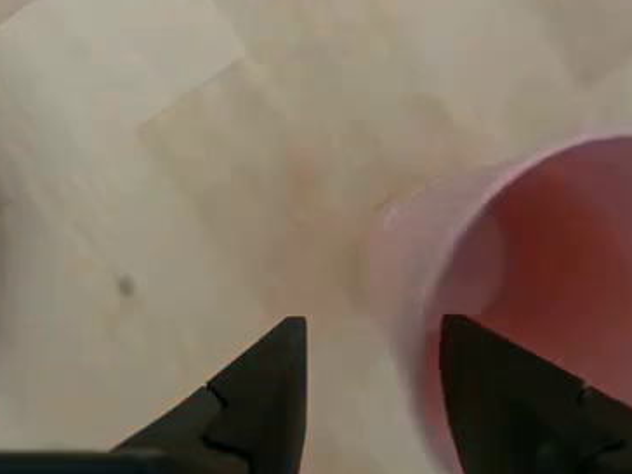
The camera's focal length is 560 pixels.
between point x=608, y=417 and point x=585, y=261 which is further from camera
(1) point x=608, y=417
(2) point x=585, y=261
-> (2)
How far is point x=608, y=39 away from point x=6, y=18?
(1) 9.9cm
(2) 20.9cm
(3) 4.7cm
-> (2)
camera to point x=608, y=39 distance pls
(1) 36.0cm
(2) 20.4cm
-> (2)
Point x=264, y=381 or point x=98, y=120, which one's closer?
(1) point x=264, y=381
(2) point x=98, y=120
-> (1)
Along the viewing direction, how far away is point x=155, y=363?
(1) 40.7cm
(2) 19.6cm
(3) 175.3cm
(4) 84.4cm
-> (2)
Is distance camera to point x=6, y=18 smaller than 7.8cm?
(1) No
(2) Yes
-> (1)
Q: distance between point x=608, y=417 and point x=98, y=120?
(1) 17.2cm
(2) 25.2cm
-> (1)
